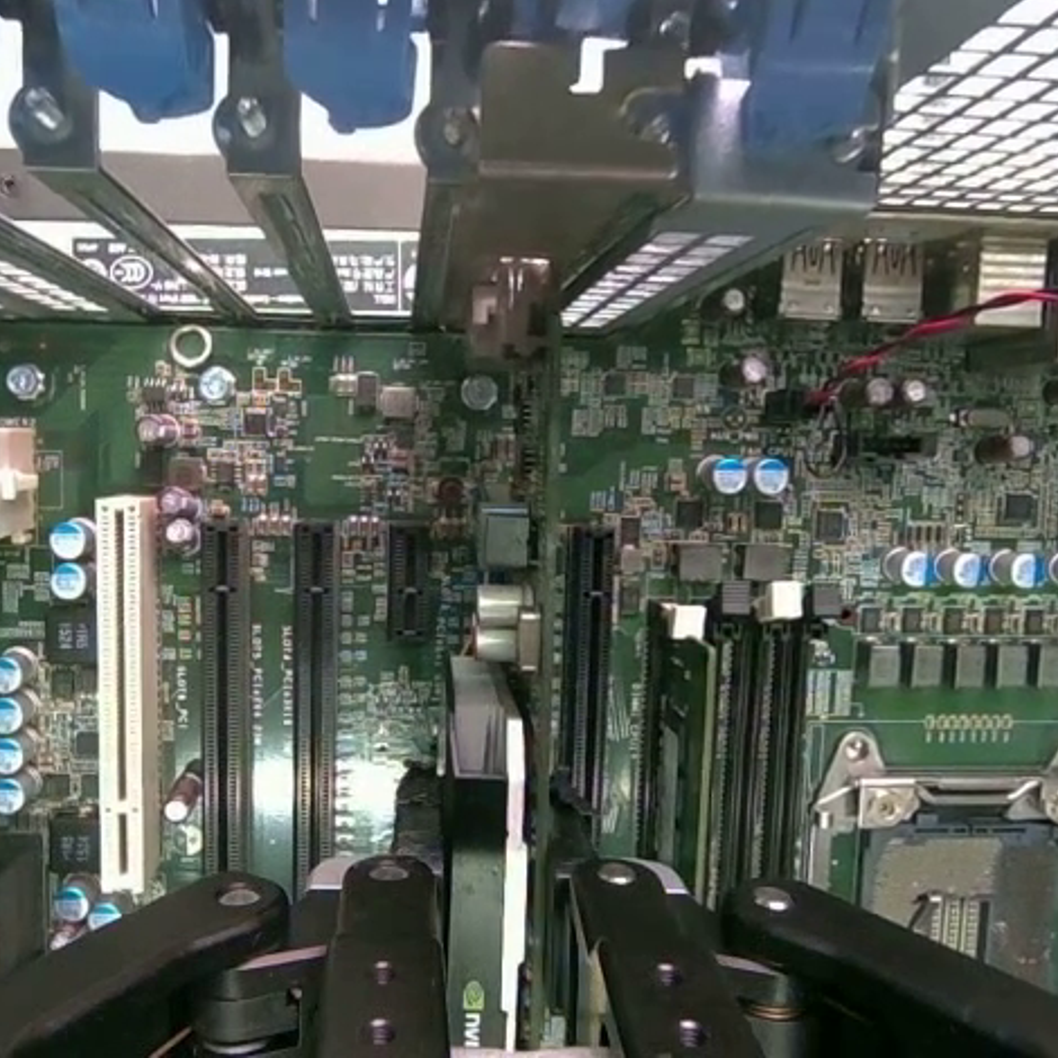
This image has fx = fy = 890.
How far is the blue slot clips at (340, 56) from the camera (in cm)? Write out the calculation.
Real size: about 1.2 cm
Endpoints: (284, 56), (415, 56)
Size in the image = 415 - 284 = 131 px
Distance = focal length * real size / size in the image = 890 * 1.2 / 131 = 8.2 cm
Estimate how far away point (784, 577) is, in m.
0.204
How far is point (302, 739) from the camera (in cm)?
20.4
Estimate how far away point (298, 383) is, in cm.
19.8
